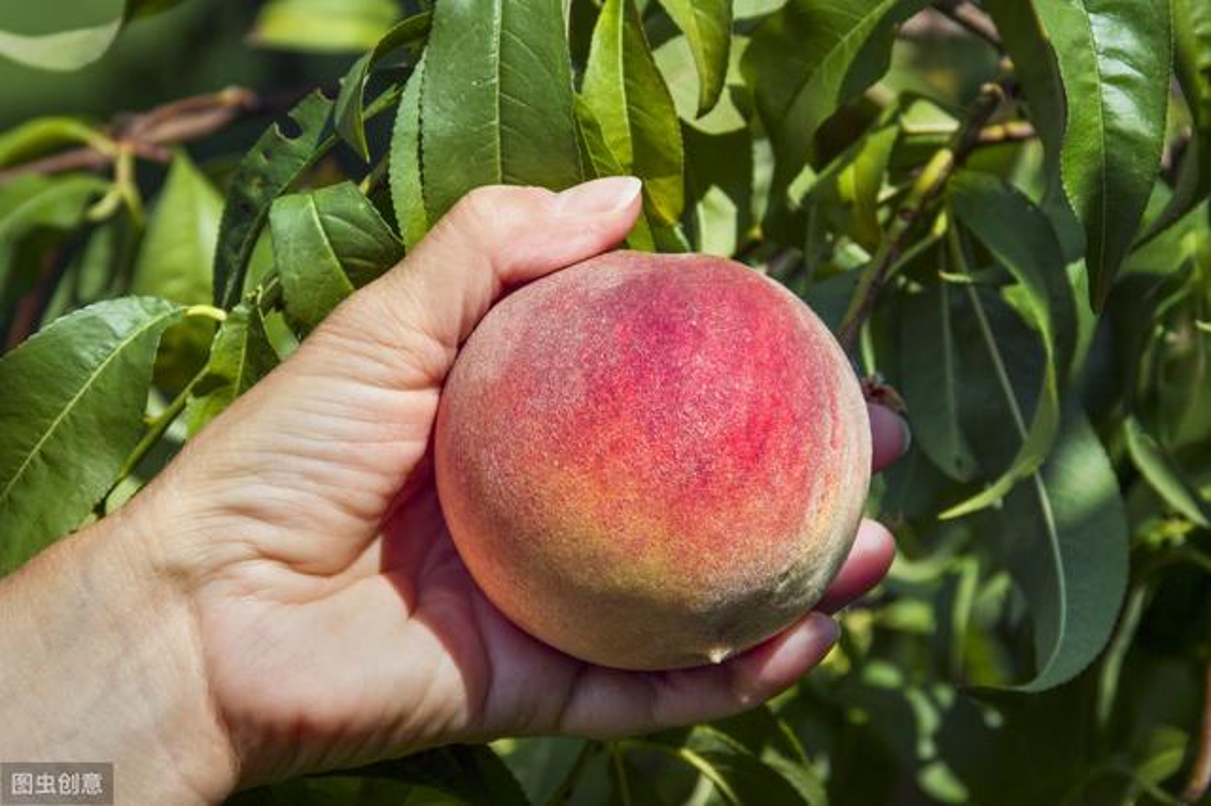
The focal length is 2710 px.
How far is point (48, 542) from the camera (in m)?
0.54
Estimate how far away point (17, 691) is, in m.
0.52
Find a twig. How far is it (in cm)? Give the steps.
Position in the image: (916, 210)
Opposite edges: (839, 339), (996, 84)
Size in pixels = sqrt((996 - 839)^2 + (339 - 84)^2) = 299 px
Real size ≈ 6.6 cm
Depth = focal length * real size / size in pixels = 2710 * 6.6 / 299 = 59.8 cm
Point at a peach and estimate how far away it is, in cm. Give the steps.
Position in the image: (651, 460)
Opposite edges: (436, 453), (867, 464)
Size in pixels = sqrt((867 - 436)^2 + (464 - 453)^2) = 431 px
Real size ≈ 7.8 cm
Depth = focal length * real size / size in pixels = 2710 * 7.8 / 431 = 49.0 cm
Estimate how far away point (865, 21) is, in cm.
55.0
